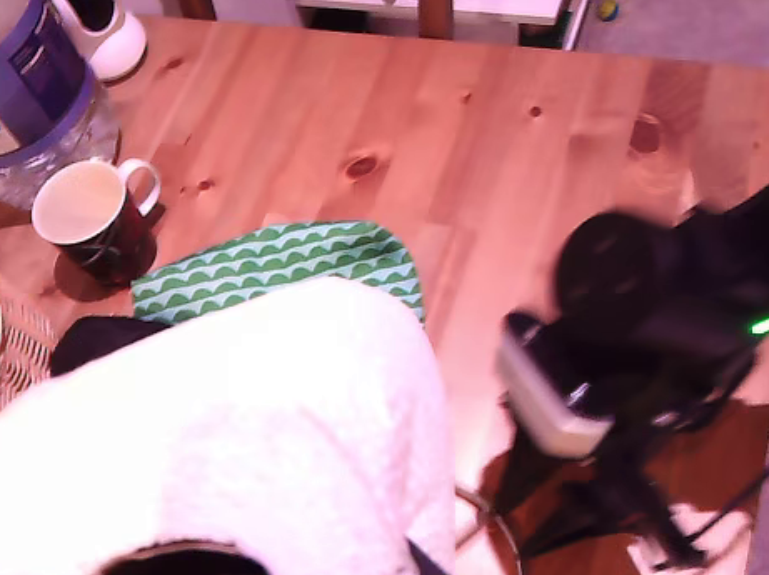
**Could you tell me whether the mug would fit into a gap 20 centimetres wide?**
Yes.

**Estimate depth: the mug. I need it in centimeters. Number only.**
62.8

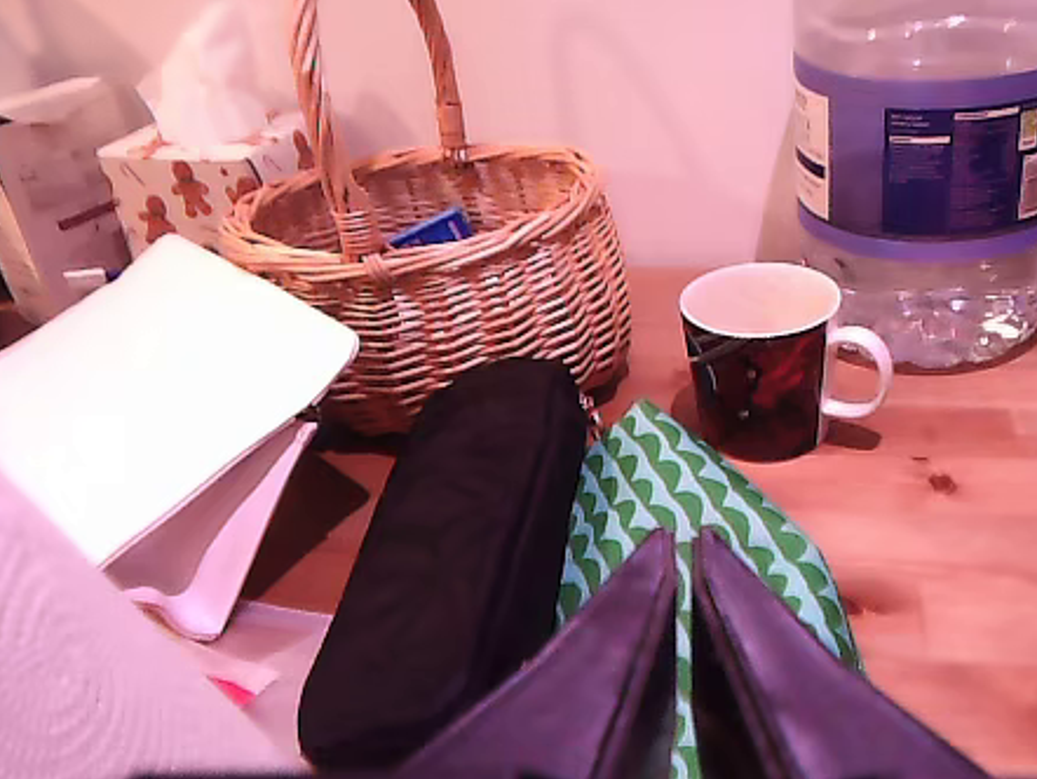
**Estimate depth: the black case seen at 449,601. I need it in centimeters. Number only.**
38.2

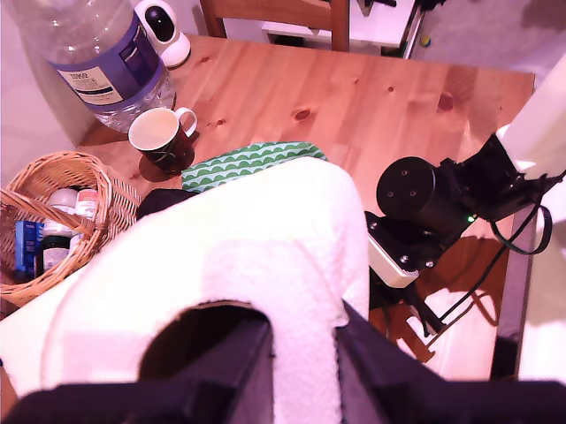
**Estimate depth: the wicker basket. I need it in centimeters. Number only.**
59.1

